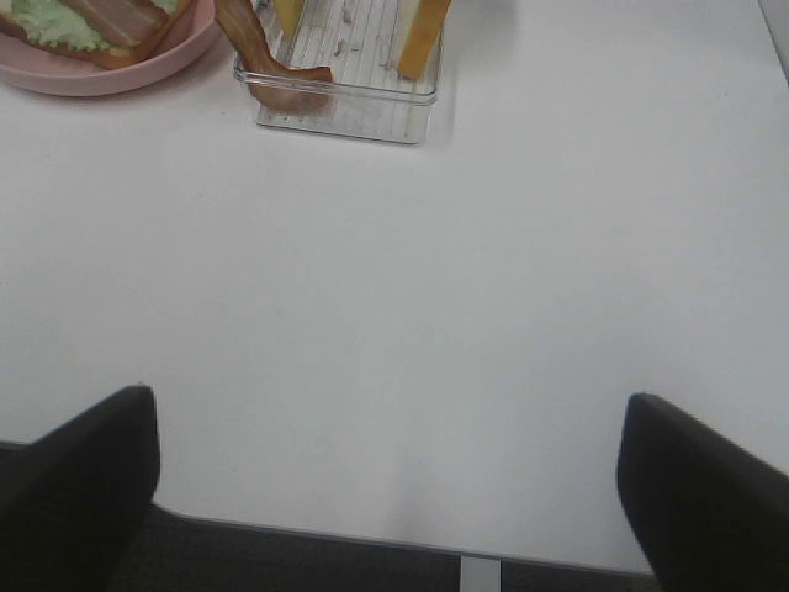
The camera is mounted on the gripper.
Is the pink plate at pixel column 31, row 68 left or right of the robot hand? Reply in plain English. To line up with the pink plate at pixel column 31, row 68, the gripper must shift left.
Is the bacon strip at pixel column 125, row 24 left or right of the robot hand? Reply in plain English. To line up with the bacon strip at pixel column 125, row 24, the gripper must shift left.
I need the approach-axis distance from the fingertips to the pink plate at pixel column 31, row 68. [inches] Reply in plain English. The fingertips would draw level with the pink plate at pixel column 31, row 68 after a forward move of 14.3 in.
